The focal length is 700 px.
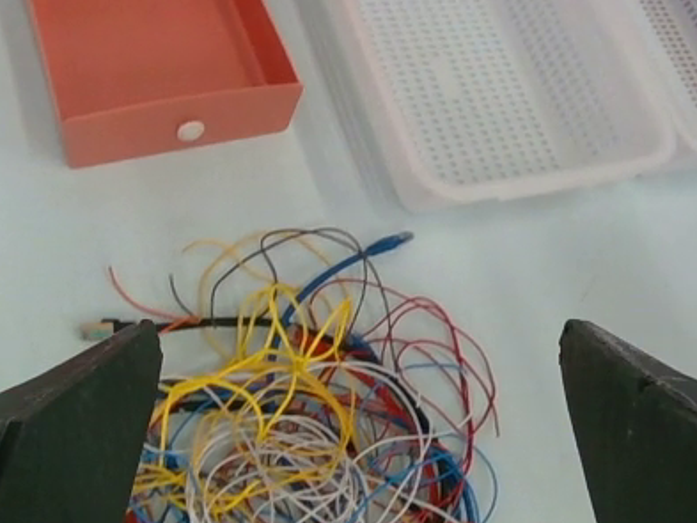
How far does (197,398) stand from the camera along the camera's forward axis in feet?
1.612

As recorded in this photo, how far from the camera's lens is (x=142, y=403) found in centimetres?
13.9

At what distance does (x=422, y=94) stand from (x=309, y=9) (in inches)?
5.45

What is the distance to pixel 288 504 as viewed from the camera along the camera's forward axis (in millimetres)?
468

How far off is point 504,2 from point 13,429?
73.4 cm

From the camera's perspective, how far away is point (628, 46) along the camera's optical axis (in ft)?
2.036

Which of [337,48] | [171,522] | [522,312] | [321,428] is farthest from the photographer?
[337,48]

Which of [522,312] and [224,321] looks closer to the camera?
[224,321]

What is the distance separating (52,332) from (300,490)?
0.204 metres

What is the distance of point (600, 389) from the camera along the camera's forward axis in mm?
124

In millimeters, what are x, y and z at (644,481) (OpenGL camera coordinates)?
(45, -34, -105)

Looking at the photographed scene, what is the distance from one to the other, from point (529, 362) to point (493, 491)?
4.48 inches

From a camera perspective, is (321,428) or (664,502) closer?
(664,502)

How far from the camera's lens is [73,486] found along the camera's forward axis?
0.107 metres

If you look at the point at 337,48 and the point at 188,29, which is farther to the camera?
the point at 337,48

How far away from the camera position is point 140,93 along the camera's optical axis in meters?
0.578

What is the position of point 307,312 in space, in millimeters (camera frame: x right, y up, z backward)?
(-32, -40, -543)

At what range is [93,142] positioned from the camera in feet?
1.685

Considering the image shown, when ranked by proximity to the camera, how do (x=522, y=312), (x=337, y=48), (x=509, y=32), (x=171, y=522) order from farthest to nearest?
1. (x=509, y=32)
2. (x=337, y=48)
3. (x=522, y=312)
4. (x=171, y=522)

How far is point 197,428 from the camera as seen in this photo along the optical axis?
484mm

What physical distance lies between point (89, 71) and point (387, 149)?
0.254 m

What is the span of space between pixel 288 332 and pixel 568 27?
40.8 centimetres

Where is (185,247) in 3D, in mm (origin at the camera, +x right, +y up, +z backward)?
(-125, 11, -537)
